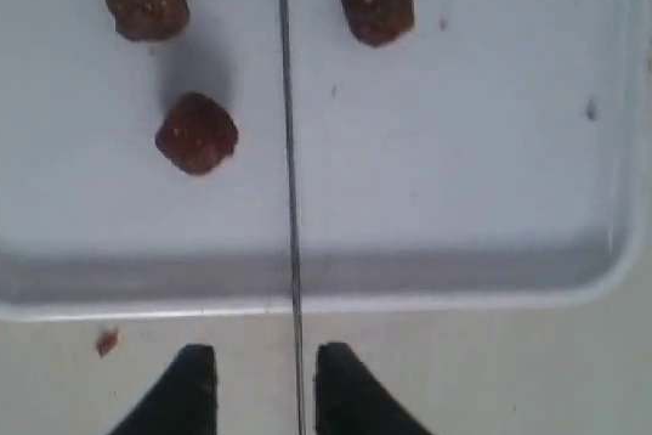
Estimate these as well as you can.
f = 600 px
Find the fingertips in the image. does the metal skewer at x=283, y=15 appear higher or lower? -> In the image, the metal skewer at x=283, y=15 appears higher than the fingertips.
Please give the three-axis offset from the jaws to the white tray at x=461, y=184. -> Go 7.7 cm to the right, 0.6 cm up and 12.0 cm forward.
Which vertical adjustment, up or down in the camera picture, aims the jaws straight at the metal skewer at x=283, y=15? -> Up, in the camera frame.
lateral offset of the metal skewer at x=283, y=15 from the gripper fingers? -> 0.8 cm to the right or so.
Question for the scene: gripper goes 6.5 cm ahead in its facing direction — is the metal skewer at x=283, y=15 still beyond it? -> yes
